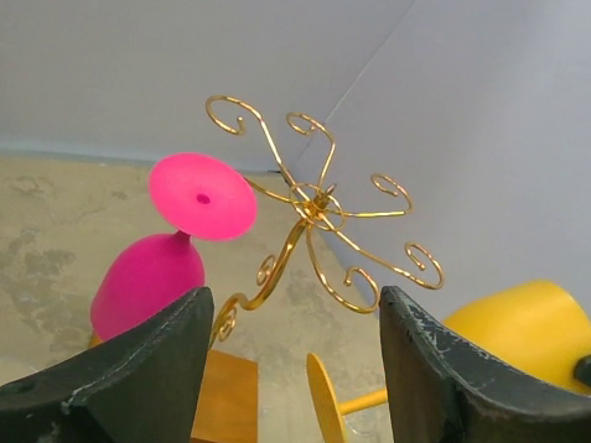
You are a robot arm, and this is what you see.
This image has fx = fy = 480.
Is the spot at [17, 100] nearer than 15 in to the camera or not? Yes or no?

No.

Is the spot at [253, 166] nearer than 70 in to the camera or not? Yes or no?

Yes.

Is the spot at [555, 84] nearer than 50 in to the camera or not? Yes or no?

Yes.

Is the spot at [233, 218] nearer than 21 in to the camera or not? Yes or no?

Yes.

